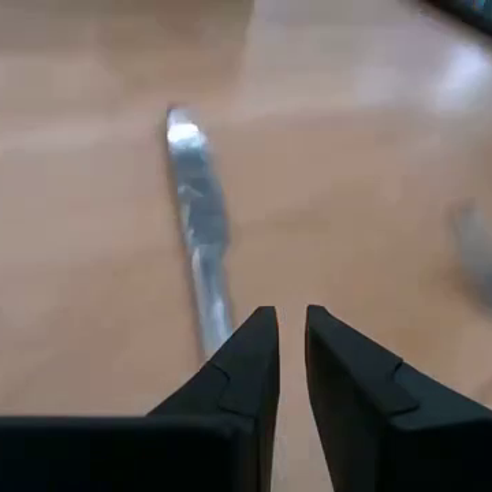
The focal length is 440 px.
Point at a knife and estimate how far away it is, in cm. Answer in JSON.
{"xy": [198, 198], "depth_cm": 20.2}
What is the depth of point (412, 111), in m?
0.336
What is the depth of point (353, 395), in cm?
7.0
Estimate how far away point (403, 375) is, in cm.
6.9
